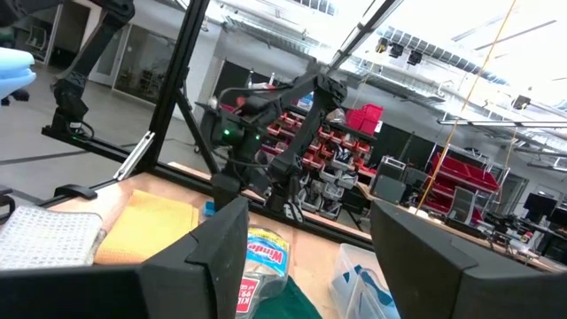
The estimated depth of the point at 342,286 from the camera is 50.0 centimeters.
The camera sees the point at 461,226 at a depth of 230.5 centimeters.
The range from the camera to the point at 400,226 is 8.3 centimeters.
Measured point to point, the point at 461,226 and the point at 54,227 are 262.8 centimeters apart.
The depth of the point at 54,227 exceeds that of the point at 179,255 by 31.5 centimeters.
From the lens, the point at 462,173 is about 367.3 centimeters away.
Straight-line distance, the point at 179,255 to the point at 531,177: 602.1 centimeters.
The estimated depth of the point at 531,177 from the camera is 457.1 centimeters.
